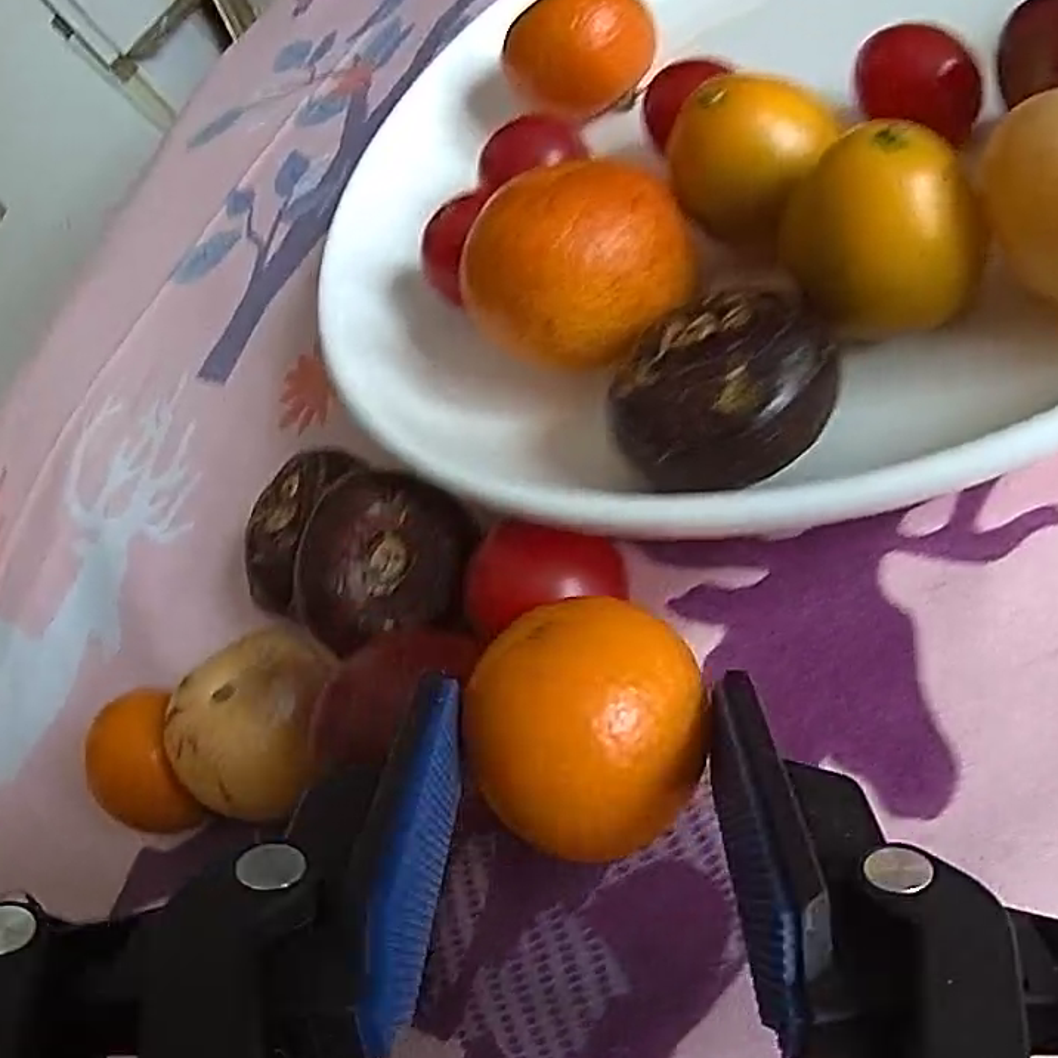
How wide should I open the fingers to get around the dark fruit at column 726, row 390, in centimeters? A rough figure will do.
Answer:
About 4 centimeters
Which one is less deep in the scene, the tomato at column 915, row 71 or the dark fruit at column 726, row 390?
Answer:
The dark fruit
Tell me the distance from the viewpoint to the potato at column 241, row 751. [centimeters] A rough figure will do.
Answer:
About 16 centimeters
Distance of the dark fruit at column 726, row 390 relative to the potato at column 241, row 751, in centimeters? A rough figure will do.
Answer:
About 11 centimeters
